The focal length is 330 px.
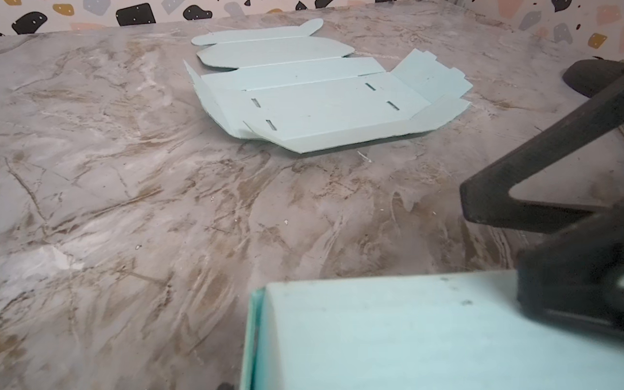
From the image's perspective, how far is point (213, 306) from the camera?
17.9 centimetres

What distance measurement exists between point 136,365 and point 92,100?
0.911ft

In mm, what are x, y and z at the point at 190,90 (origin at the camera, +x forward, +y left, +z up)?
(354, 138, 108)

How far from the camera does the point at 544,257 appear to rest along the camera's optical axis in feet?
0.26

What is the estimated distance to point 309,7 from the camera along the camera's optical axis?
2.146 feet

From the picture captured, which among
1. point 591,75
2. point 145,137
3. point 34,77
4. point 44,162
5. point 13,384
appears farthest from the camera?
point 591,75

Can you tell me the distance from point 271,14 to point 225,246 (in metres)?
0.49

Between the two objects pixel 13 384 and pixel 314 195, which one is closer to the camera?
pixel 13 384

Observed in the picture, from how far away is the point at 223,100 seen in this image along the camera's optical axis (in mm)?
333

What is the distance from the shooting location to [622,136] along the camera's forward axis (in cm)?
40.4

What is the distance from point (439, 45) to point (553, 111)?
0.19 metres

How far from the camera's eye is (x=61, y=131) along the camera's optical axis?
0.27 m

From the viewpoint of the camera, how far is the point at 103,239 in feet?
0.65

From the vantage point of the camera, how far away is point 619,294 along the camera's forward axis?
76mm

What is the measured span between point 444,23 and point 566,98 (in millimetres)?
264

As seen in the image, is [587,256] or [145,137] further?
[145,137]

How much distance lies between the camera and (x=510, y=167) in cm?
13.0

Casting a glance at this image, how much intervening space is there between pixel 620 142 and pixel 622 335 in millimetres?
404

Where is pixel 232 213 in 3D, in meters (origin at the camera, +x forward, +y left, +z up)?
(0.233, 0.059, -0.014)

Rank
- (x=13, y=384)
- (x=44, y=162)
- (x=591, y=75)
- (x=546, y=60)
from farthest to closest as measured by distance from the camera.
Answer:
(x=546, y=60) → (x=591, y=75) → (x=44, y=162) → (x=13, y=384)

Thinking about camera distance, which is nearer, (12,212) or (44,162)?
(12,212)

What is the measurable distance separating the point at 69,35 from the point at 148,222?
0.38 m

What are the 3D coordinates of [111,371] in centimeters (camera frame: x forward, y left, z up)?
(14.4, 10.0, -8.2)
